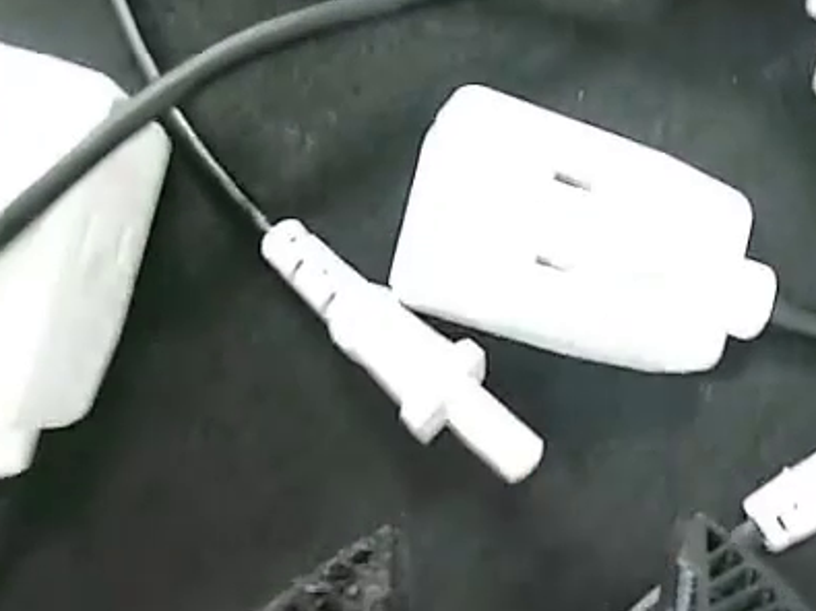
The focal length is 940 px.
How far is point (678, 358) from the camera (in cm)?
14.4
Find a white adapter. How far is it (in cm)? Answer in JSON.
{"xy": [552, 234], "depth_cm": 13.3}
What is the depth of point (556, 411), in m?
0.157
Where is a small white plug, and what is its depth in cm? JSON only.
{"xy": [432, 376], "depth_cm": 13.7}
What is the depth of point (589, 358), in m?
0.146
